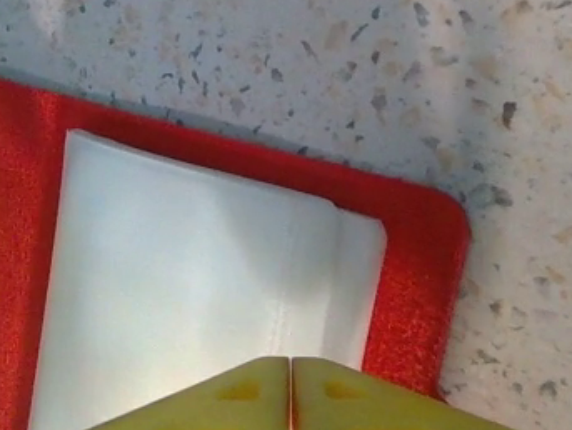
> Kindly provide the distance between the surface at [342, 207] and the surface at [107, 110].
About 6.0 cm.
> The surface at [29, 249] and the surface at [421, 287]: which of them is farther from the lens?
The surface at [29, 249].
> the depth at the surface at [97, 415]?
About 13.4 cm.
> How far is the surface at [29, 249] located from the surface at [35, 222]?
About 0.7 cm.
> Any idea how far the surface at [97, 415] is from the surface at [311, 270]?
About 5.9 cm.
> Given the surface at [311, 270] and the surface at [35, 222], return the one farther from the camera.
The surface at [35, 222].
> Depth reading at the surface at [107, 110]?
About 13.6 cm.
